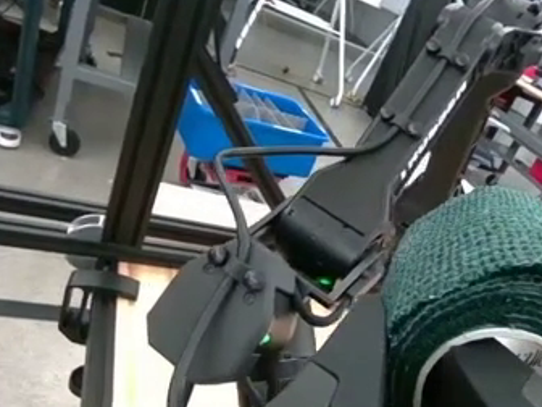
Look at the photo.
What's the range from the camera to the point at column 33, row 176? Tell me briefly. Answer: That's 2.09 meters.
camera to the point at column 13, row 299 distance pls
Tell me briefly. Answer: Approximately 1.57 meters.
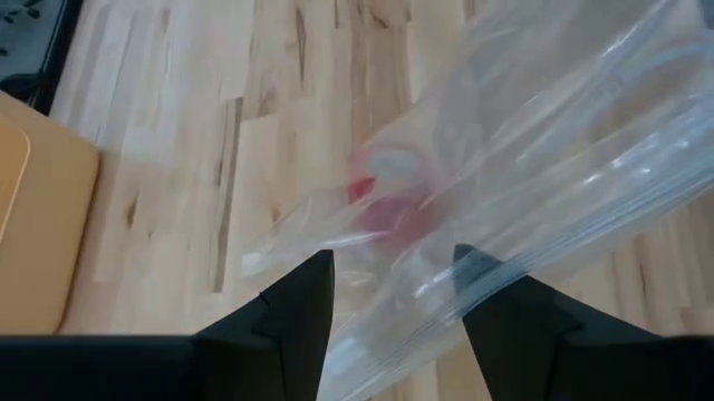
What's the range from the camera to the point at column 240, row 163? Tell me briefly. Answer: That's 0.35 meters.
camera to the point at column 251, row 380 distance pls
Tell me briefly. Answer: Approximately 0.05 meters.
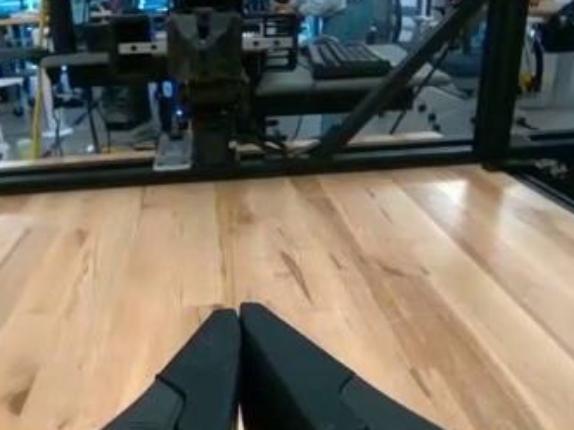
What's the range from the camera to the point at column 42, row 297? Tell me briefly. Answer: That's 0.48 meters.
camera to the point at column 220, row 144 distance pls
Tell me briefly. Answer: Approximately 0.75 meters.
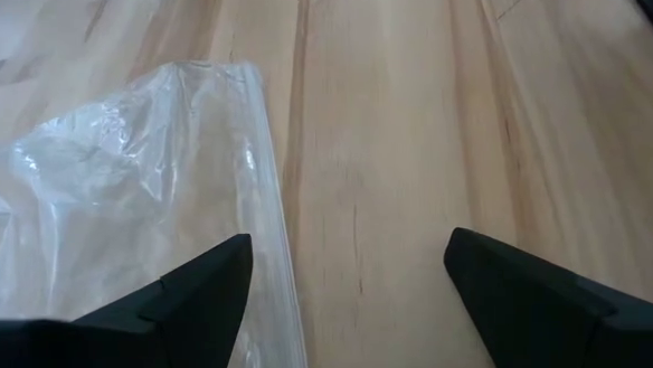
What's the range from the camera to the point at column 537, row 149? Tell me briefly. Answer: That's 0.12 meters.
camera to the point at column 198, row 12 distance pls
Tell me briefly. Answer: Approximately 0.19 meters.
